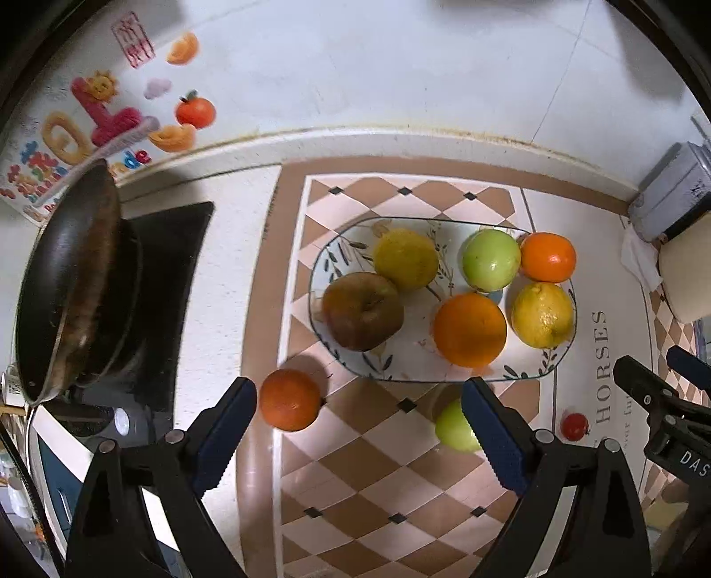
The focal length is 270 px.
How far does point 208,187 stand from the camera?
33.8cm

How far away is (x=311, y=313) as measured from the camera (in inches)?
9.37

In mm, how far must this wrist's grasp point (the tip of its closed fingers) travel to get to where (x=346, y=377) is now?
123

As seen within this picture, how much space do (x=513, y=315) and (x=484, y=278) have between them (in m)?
0.045

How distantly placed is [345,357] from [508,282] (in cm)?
16.0

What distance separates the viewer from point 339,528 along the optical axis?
0.200 meters

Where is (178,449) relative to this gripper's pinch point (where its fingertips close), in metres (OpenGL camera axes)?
(-0.053, -0.009, 0.071)

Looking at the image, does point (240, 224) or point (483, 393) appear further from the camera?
point (240, 224)

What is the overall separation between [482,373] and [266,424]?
0.209 metres

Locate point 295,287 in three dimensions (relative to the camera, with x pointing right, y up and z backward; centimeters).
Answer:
(-6.4, 1.5, -27.8)

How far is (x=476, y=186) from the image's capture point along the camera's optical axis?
0.997 feet

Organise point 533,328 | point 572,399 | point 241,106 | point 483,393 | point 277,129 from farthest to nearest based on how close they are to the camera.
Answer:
point 277,129, point 241,106, point 572,399, point 533,328, point 483,393

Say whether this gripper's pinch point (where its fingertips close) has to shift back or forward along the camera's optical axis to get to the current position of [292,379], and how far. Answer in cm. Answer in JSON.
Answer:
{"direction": "forward", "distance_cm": 7.8}

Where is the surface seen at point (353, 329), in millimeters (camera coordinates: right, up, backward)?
(-3, -20, -198)

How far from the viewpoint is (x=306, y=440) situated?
23.1 centimetres

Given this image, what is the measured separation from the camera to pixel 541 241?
0.206 metres

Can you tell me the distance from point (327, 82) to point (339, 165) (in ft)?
0.383

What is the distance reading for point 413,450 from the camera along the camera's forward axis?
222 millimetres

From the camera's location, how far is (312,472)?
0.725 feet

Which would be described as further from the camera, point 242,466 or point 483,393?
point 242,466

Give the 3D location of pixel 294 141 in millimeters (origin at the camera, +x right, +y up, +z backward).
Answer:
(-81, 206, -300)

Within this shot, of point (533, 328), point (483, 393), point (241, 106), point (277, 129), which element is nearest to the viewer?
point (483, 393)

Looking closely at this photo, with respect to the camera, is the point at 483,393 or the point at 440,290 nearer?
the point at 483,393

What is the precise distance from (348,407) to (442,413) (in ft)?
0.284

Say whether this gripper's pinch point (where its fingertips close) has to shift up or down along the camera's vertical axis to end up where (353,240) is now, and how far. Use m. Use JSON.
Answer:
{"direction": "up", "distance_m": 0.096}

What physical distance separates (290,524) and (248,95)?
1.554ft

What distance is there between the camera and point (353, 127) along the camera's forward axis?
0.956 feet
